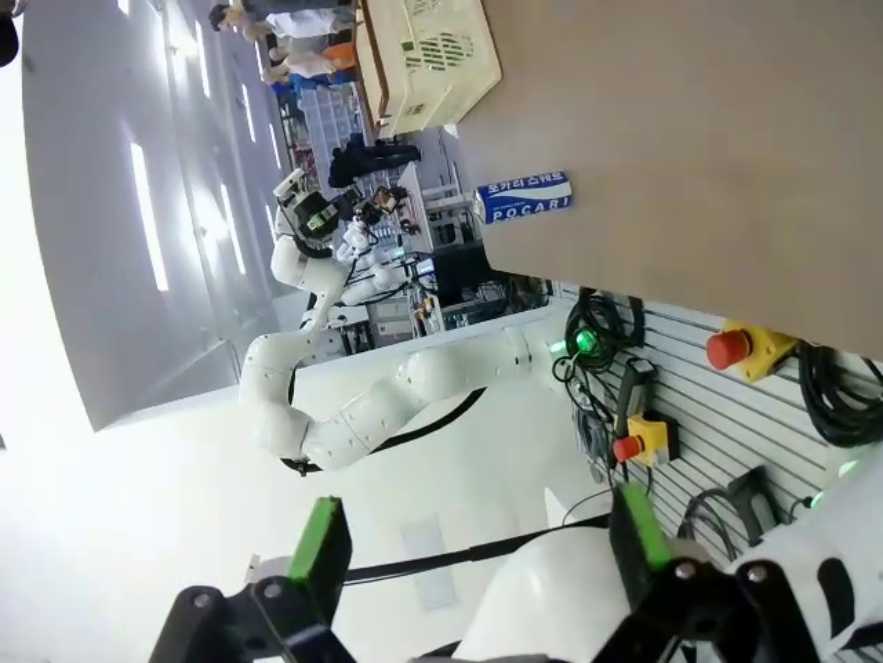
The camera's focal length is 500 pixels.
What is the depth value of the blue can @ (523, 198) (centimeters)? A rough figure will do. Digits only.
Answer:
64
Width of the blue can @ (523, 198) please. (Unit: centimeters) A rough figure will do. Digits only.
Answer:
5
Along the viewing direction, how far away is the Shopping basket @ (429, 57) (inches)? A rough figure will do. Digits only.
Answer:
29
